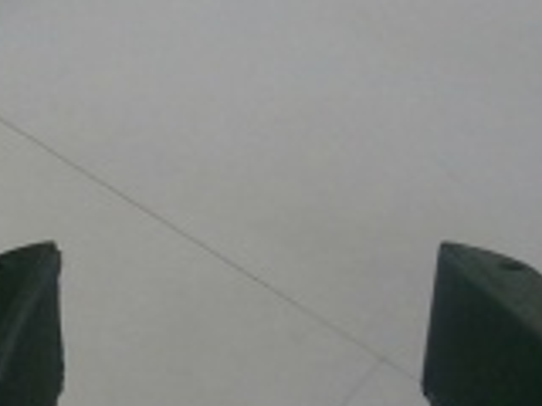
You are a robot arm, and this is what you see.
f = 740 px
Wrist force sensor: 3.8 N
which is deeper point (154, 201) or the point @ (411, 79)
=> The point @ (411, 79)
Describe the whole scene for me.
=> The view is mostly a plain light grey surface with a thin dark line running diagonally across it and a fainter line meeting it near the bottom. Dark gripper fingers come in at the lower left and lower right, and no separate objects can be seen on the surface.
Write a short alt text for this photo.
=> Two dark gripper fingers over a plain, pale surface crossed by thin lines.
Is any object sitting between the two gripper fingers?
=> No, there is only the bare pale surface between the fingers.
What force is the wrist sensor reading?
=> 3.8 N
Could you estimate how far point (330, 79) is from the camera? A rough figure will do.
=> 10 inches
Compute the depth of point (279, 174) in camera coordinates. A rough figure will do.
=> 9 inches
